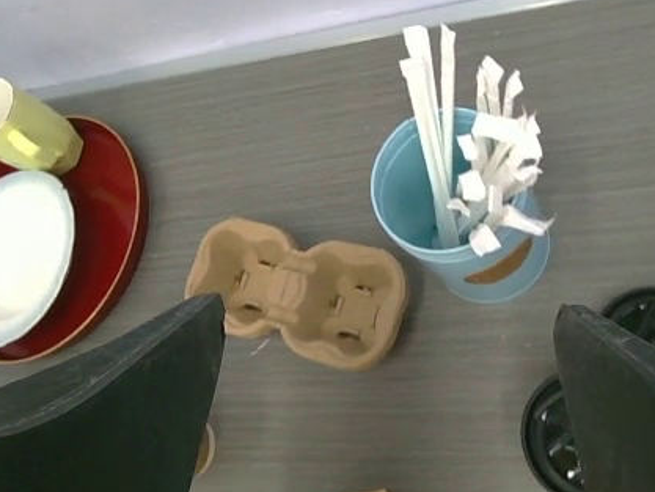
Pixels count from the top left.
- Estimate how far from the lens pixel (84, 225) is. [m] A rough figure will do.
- approximately 0.75 metres
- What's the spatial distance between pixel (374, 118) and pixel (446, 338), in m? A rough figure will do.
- approximately 0.24 metres
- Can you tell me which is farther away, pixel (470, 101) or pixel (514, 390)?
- pixel (470, 101)
